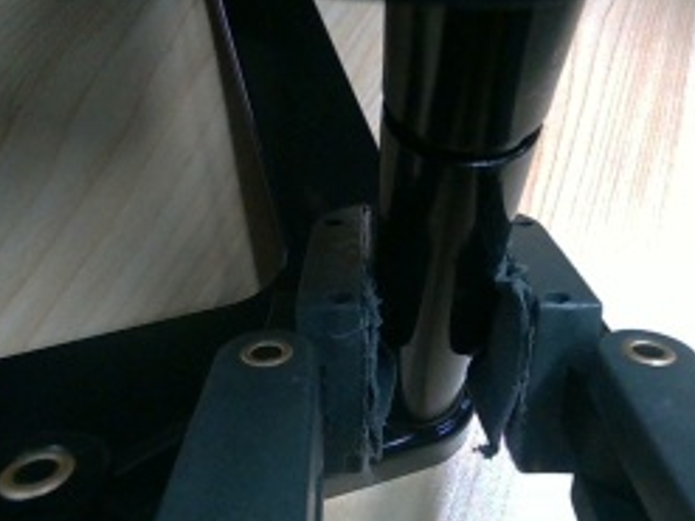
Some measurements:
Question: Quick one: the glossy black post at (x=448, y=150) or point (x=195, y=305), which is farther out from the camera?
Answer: Point (x=195, y=305)

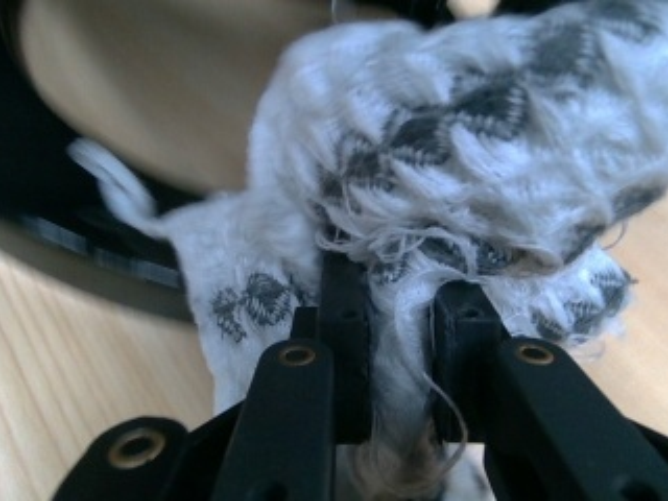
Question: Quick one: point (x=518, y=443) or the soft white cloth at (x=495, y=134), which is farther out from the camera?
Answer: The soft white cloth at (x=495, y=134)

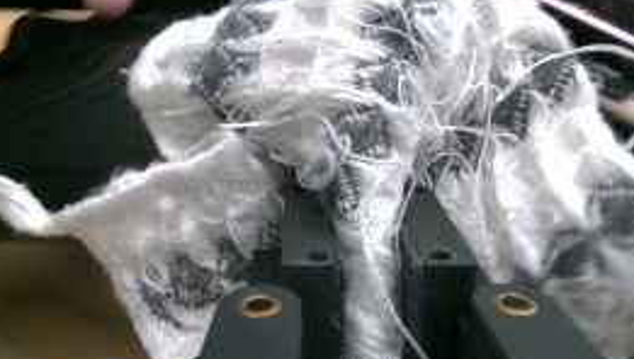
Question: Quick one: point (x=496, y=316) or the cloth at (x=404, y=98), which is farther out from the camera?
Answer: The cloth at (x=404, y=98)

